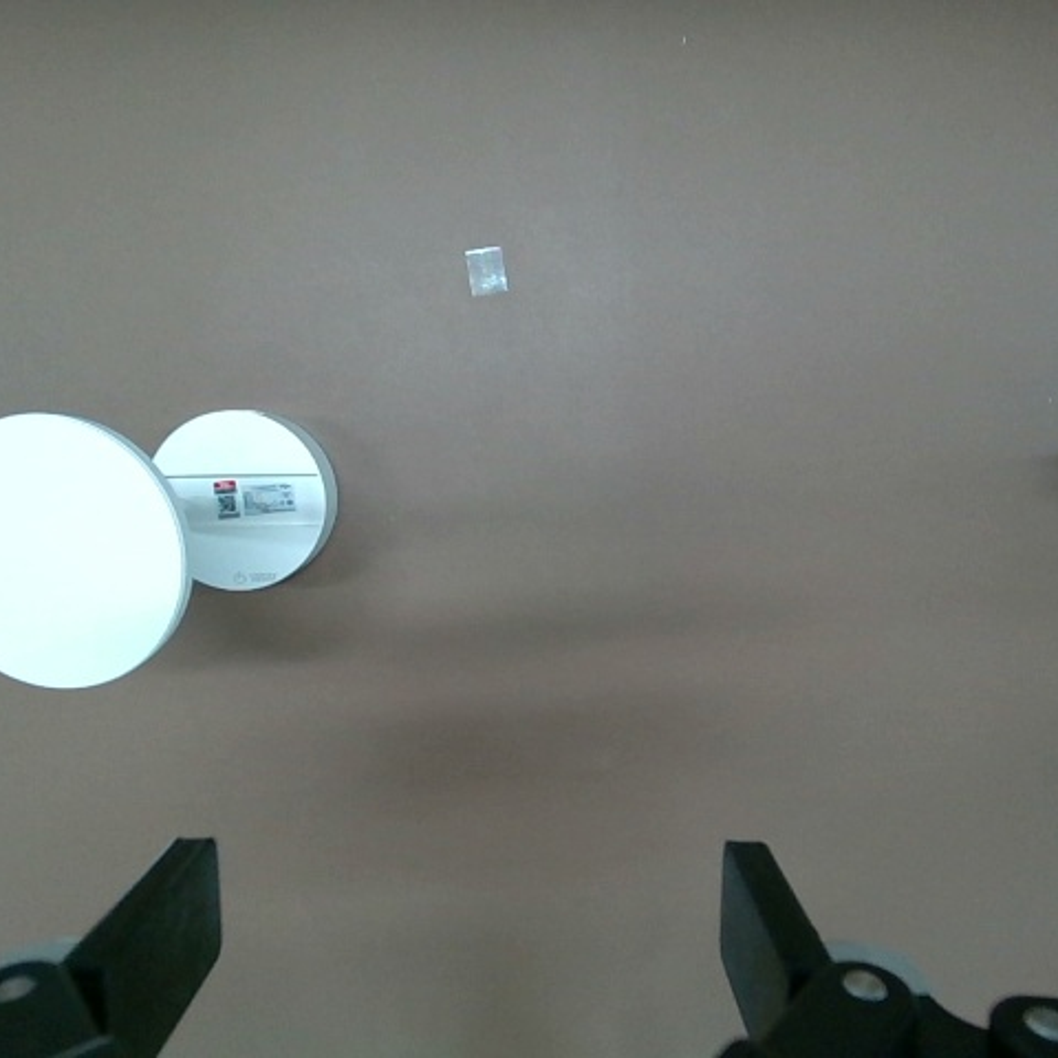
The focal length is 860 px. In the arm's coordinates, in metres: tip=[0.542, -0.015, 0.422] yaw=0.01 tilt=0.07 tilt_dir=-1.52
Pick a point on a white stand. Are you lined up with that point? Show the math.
White stand: at (247, 474)
Going straight down, the gripper lands at: (510, 532)
Offset right in the image ≈ -0.170 m
Offset up in the image ≈ 0.045 m
Image right, in the arm's axes = (cos(yaw), sin(yaw)) = (cos(0.01), sin(0.01)) = (1.000, 0.010)
Image up, in the arm's axes = (-sin(yaw), cos(yaw)) = (-0.010, 1.000)
Move = offset right × image right + offset up × image up = -0.170 × (1.000, 0.010) + 0.045 × (-0.010, 1.000) = (-0.170, 0.043) m
Target = tip + move = (0.542, -0.015) + (-0.170, 0.043) = (0.372, 0.028) m
Length of the move = √((-0.170)² + 0.043²) = 0.175 m
Lined up (within 0.02 m)? 0.175 ≥ 0.02, so no
